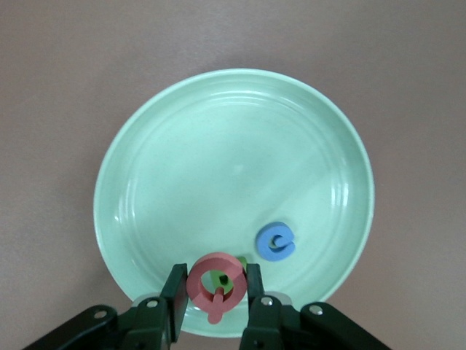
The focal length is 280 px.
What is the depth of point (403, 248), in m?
0.25
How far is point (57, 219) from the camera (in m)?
0.21
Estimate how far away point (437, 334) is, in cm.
28.2
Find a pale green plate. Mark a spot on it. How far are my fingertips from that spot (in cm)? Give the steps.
Where the fingertips would meet: pixel (216, 278), depth: about 16.4 cm
Pale green plate: pixel (235, 151), depth: about 20.9 cm
Forward = object depth - fingertip depth = 20.9 - 16.4 = 4.5 cm
Right of the fingertips: about 1.1 cm
Down from the fingertips: about -7.8 cm
Straight-line distance = sqrt(forward^2 + right^2 + down^2) = sqrt(4.5^2 + 1.1^2 + (-7.8)^2) = 9.1 cm
